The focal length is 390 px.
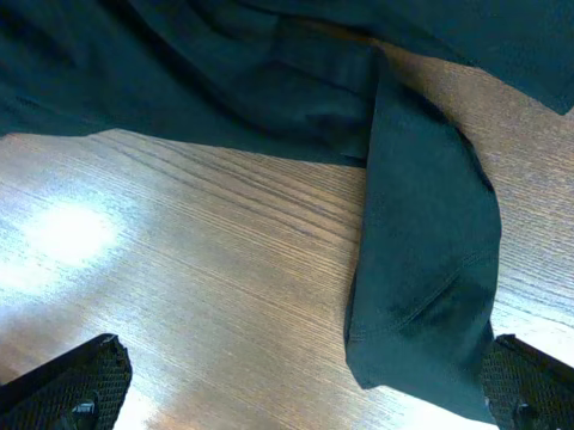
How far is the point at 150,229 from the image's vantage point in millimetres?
349

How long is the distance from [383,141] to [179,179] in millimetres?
173

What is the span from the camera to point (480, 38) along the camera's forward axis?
230mm

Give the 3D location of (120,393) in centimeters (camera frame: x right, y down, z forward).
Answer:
(-4.1, 4.5, 9.8)

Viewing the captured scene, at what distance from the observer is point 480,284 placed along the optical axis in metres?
0.257

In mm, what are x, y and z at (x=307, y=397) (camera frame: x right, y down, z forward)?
(18, 154, 327)

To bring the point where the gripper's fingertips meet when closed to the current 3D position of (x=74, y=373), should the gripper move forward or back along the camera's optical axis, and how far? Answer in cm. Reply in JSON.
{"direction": "back", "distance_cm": 1.7}

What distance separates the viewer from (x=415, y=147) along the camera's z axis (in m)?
0.243

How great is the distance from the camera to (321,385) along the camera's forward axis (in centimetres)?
32.1

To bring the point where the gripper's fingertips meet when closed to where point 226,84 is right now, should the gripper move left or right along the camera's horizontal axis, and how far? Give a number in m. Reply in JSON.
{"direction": "left", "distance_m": 0.047}

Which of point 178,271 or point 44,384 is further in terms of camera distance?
point 178,271

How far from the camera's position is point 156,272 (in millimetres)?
356

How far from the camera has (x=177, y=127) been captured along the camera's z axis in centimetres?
30.7

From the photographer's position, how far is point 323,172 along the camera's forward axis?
0.287m

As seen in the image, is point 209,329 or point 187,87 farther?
point 209,329

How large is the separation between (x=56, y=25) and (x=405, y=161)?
0.301m

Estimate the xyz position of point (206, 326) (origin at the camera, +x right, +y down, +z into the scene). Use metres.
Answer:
(-0.071, 0.100, 0.349)

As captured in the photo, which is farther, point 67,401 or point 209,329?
point 209,329

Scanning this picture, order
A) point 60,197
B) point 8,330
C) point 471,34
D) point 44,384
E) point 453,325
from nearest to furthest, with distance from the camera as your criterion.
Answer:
point 44,384 < point 471,34 < point 453,325 < point 60,197 < point 8,330

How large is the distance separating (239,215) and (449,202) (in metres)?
0.159

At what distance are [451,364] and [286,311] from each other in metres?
0.130

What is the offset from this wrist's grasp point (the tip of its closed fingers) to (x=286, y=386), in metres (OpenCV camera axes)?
(-0.005, 0.113, 0.238)

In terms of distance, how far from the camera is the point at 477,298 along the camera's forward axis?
0.840 ft

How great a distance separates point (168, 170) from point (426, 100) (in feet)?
0.693

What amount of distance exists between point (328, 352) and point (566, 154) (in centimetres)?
22.1

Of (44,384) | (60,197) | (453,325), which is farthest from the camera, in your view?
(60,197)

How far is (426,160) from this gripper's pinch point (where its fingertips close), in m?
0.185
